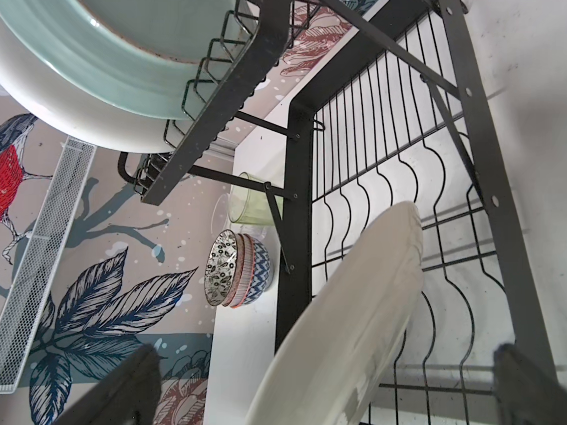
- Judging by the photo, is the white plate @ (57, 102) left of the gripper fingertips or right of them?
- left
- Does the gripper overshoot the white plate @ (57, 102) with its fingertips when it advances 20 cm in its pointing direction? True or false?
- true
